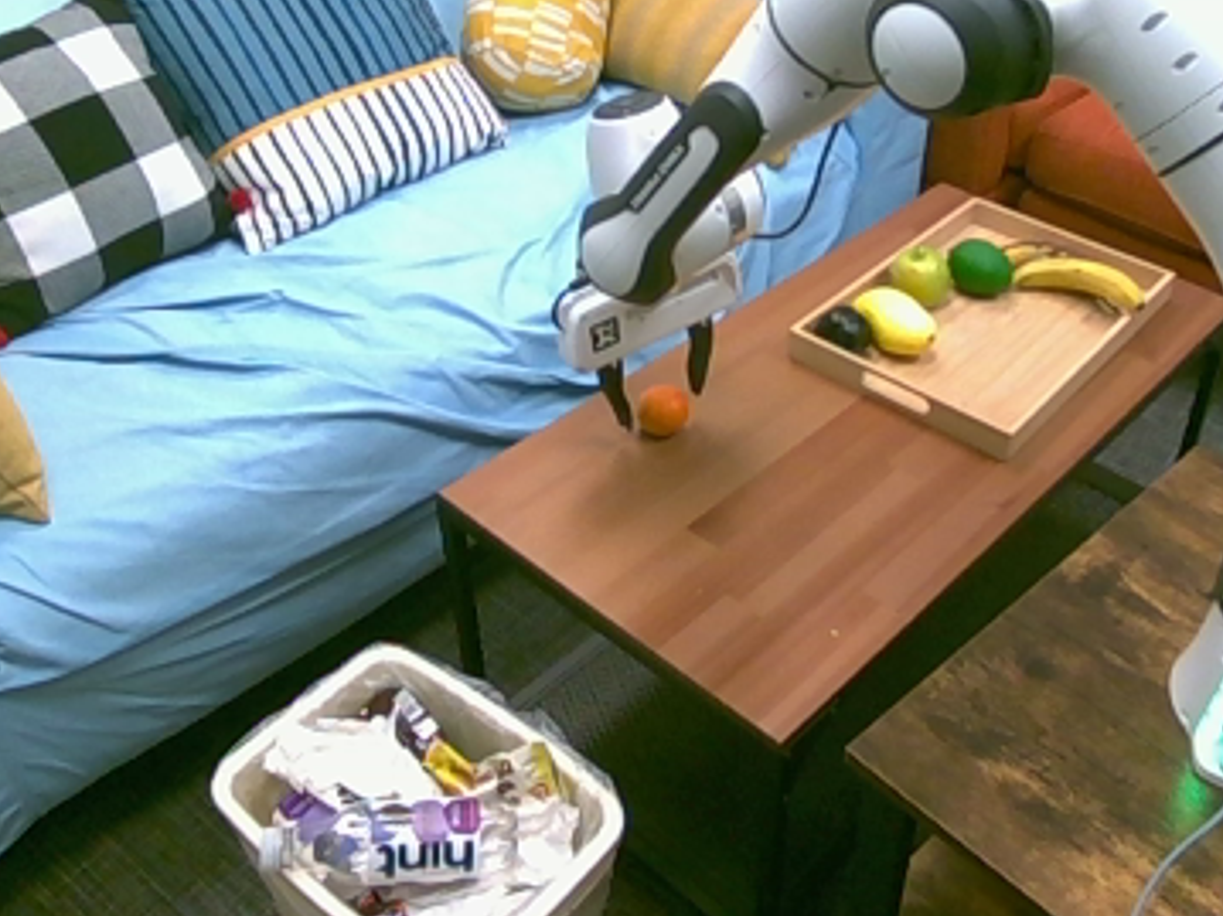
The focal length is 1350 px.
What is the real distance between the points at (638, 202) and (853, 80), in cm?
20.9
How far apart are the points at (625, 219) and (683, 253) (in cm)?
5.6
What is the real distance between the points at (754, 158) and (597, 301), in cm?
30.3
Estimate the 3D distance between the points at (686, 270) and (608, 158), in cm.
14.1
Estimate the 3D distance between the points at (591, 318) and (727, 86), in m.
0.346
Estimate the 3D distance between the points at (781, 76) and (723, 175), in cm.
9.0
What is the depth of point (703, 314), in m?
1.364
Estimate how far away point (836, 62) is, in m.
0.981
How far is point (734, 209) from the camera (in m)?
1.170
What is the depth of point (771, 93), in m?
1.000
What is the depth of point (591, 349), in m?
1.298
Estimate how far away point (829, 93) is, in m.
0.996
